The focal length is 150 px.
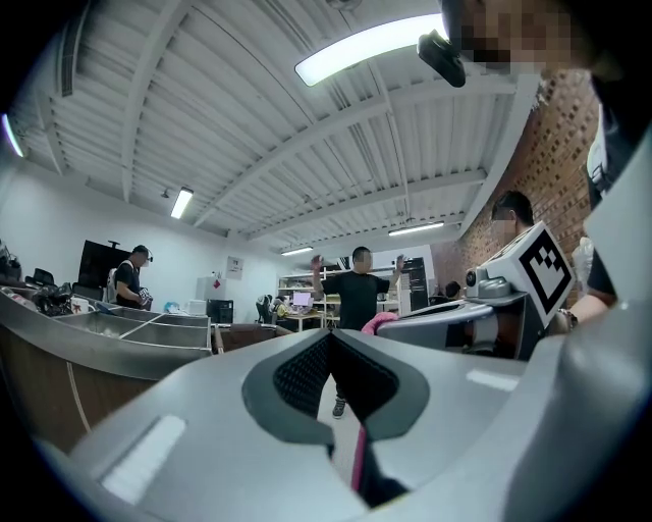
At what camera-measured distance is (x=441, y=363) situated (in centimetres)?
5.2

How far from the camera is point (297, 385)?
0.07 m

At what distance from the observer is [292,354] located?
0.07m

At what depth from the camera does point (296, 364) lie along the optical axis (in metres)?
0.07

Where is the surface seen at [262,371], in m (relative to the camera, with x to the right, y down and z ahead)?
(-0.030, 0.055, 0.054)

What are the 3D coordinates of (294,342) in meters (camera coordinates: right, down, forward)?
(-0.021, 0.055, 0.082)

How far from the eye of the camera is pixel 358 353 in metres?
0.07

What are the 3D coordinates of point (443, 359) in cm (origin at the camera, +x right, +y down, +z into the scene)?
(5.4, 5.3, 5.4)

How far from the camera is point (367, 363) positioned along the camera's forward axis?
0.07m

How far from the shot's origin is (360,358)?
0.07 meters

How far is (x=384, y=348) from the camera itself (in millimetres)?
73

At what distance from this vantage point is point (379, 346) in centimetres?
7.6
